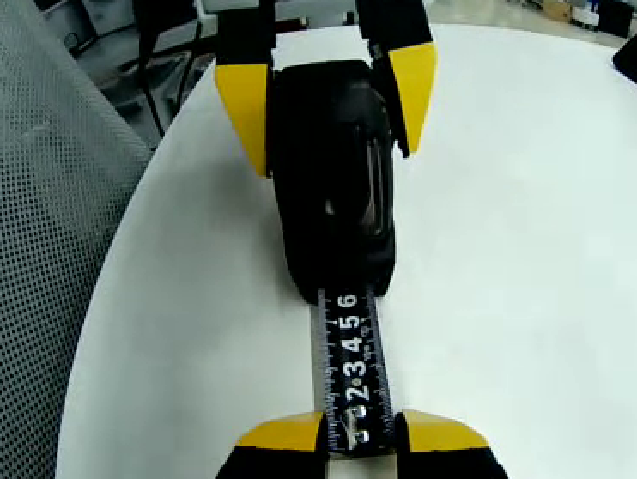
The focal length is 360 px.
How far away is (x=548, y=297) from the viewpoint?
14.5cm

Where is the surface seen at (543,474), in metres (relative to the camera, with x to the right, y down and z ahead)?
(0.081, 0.088, 0.095)

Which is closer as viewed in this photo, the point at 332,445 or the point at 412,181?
the point at 332,445

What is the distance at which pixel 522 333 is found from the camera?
136 millimetres

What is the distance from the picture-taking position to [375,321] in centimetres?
13.7

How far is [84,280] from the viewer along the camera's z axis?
0.654 feet

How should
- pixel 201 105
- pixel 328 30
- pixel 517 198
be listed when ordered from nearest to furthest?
pixel 517 198
pixel 201 105
pixel 328 30

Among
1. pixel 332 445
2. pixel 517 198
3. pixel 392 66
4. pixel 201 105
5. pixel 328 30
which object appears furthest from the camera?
pixel 328 30

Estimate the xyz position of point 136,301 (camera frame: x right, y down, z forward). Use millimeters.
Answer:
(-94, 31, 170)

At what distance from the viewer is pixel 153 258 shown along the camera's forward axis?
7.44 inches

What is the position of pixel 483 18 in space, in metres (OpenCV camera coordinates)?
(1.498, -2.106, 2.723)

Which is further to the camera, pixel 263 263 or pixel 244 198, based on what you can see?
pixel 244 198

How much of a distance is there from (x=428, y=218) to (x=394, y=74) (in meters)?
0.083

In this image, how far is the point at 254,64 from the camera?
0.419ft

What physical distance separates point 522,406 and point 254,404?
105 millimetres

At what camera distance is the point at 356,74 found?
0.405 ft

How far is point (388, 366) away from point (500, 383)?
4.6 cm

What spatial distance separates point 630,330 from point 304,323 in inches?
6.24

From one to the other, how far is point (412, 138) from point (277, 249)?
0.086m

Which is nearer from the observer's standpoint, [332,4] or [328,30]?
[328,30]

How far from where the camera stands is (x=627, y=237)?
0.525ft

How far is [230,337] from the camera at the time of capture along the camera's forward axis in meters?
0.153
